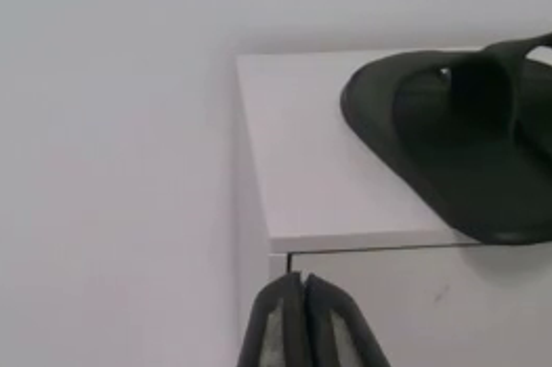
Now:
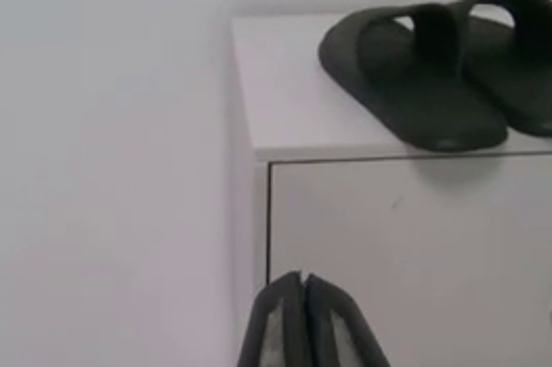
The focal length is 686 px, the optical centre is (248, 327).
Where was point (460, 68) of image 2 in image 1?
[512, 128]
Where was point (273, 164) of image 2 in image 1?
[294, 255]
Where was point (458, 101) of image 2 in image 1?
[515, 172]
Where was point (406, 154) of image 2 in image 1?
[454, 241]
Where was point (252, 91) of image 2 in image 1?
[265, 154]
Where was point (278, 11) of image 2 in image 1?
[290, 46]
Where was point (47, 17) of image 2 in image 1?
[27, 55]
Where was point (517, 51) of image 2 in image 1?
out of view
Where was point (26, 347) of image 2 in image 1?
out of view
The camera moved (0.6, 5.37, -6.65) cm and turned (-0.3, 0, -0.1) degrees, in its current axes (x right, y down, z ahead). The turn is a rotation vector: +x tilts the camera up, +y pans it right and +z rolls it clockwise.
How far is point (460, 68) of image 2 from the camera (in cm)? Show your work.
In image 1: (512, 128)
Lens distortion: small
Corrected for the turn = (512, 128) rotated by (0.3, 0, 0.1) degrees = (513, 125)
Disparity in y = 125 - 68 = 57 px
Pixels from centre = 125 - 327 = -202 px
Depth = (focal length * move down - pixels from centre * move ahead) / disparity = (686 * 5.37 - (-202) * (-6.65)) / 57 = (3683.82 - 1343.3) / 57 = 2340.52 / 57 = 41.1 cm
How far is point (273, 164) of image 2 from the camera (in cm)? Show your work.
In image 1: (294, 255)
Lens distortion: small
Corrected for the turn = (294, 255) rotated by (0.3, 0, 0.1) degrees = (294, 251)
Disparity in y = 251 - 164 = 87 px
Pixels from centre = 251 - 327 = -76 px
Depth = (focal length * move down - pixels from centre * move ahead) / disparity = (686 * 5.37 - (-76) * (-6.65)) / 87 = (3683.82 - 505.4) / 87 = 3178.42 / 87 = 36.5 cm
